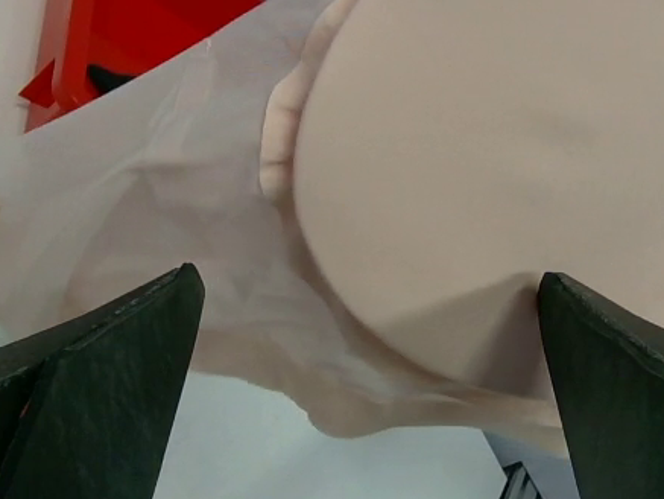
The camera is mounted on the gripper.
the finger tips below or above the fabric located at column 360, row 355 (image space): above
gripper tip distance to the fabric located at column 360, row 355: 2 cm
